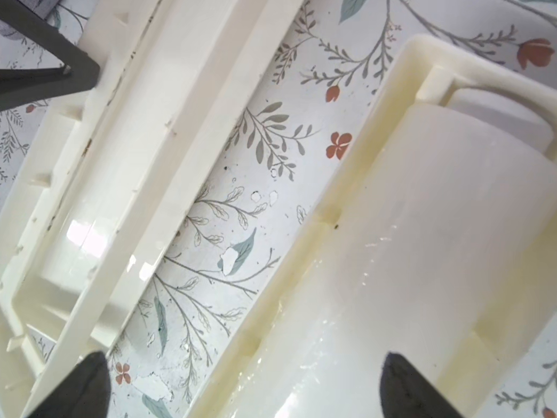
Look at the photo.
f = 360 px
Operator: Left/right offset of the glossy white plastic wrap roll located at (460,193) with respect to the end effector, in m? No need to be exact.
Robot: 0.08 meters to the right or so.
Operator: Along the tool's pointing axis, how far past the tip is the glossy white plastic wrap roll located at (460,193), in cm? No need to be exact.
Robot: Something like 5 centimeters.
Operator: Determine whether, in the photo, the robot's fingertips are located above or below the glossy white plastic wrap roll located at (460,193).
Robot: The robot's fingertips appear below the glossy white plastic wrap roll located at (460,193) in the photo.
